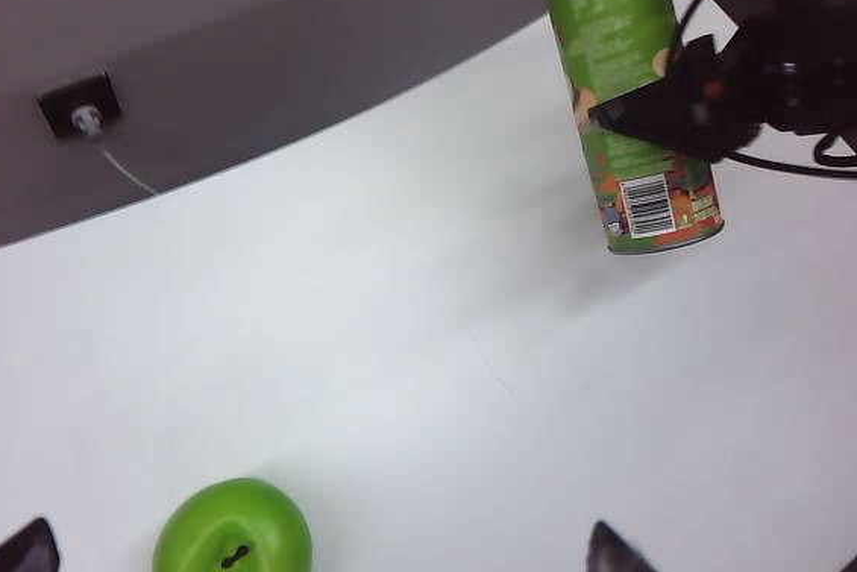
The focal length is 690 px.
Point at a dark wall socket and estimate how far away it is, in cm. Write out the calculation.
Position in the image: (79, 102)
Endpoints: (48, 121), (116, 97)
Apparent size = √((116 − 48)² + (121 − 97)²) = 72 px
Actual size ≈ 8.9 cm
Distance from the camera = focal length × actual size ÷ apparent size = 690 × 8.9 ÷ 72 = 85.3 cm
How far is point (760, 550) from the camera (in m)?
0.437
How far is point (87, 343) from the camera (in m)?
0.439
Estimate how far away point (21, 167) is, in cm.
91.8
